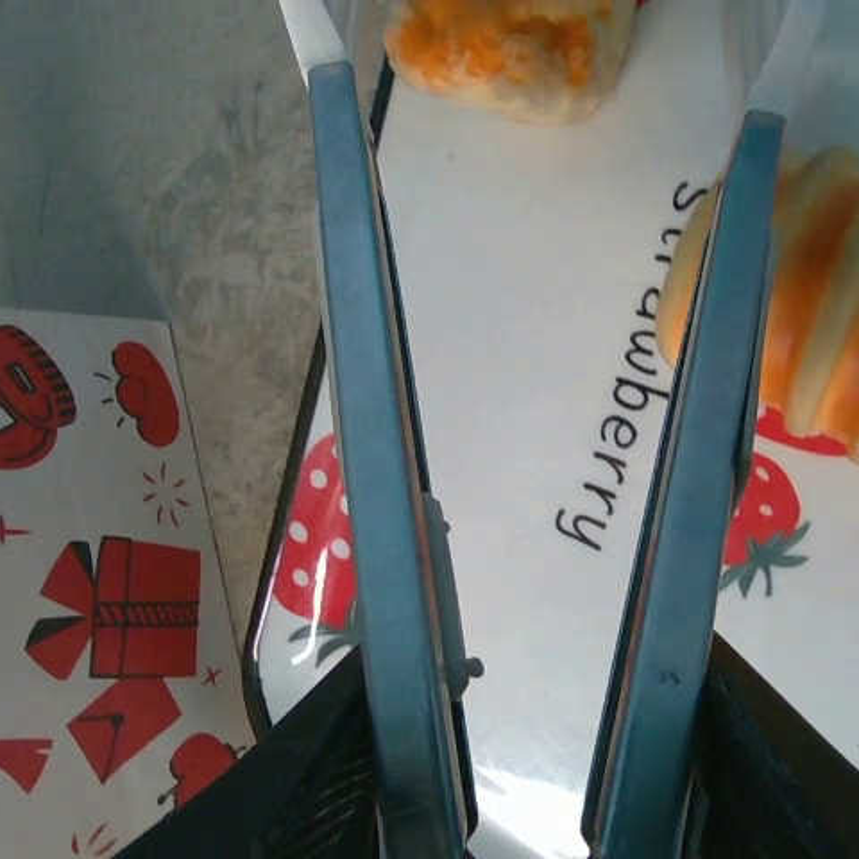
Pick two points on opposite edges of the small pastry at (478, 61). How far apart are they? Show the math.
Actual size ≈ 6.2 cm
Edge pixels: (391, 61), (623, 61)
Size in pixels = 623 − 391 = 232 px
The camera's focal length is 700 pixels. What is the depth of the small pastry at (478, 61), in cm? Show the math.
Depth = focal length × actual size ÷ size in pixels = 700 × 6.2 ÷ 232 = 18.7 cm
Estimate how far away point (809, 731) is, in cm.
6.9
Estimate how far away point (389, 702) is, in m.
0.07
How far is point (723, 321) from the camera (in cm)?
8.9
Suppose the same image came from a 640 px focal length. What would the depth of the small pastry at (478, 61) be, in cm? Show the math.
Depth = focal length × actual size ÷ size in pixels = 640 × 6.2 ÷ 232 = 17.1 cm
